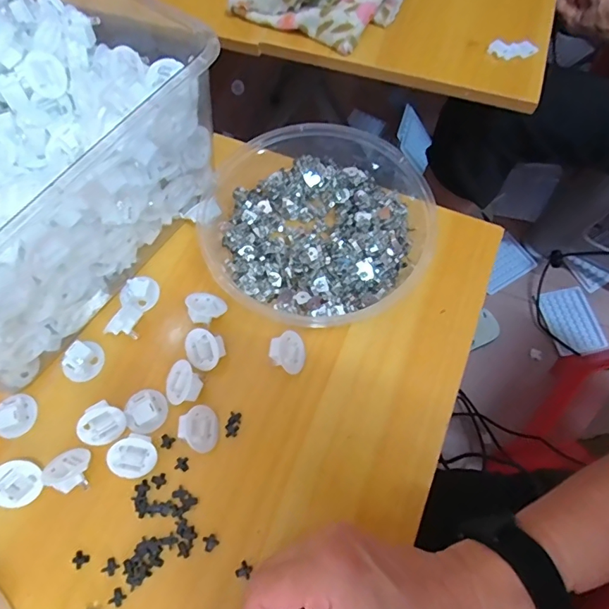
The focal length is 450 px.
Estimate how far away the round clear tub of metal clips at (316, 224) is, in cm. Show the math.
Opposite edges: (198, 220), (436, 220)
Real size ≈ 20.0 cm
Size in the image = 436 - 198 = 238 px
Depth = focal length * real size / size in the image = 450 * 20.0 / 238 = 37.8 cm
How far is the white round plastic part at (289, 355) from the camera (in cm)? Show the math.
Opposite edges: (289, 330), (290, 374)
Real size ≈ 3.5 cm
Size in the image = sqrt((290 - 289)^2 + (374 - 330)^2) = 44 px
Depth = focal length * real size / size in the image = 450 * 3.5 / 44 = 35.8 cm
